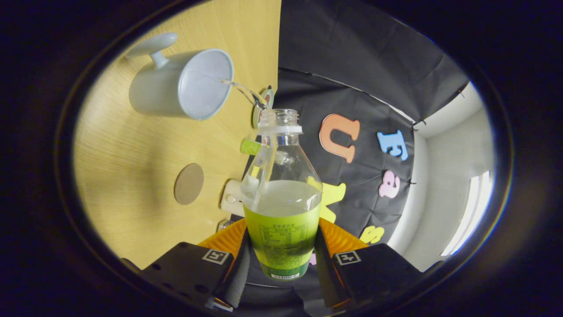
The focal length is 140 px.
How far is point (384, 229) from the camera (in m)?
0.898
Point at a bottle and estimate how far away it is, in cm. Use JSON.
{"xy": [282, 185], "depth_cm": 9.1}
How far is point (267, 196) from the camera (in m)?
0.089
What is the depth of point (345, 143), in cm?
85.4
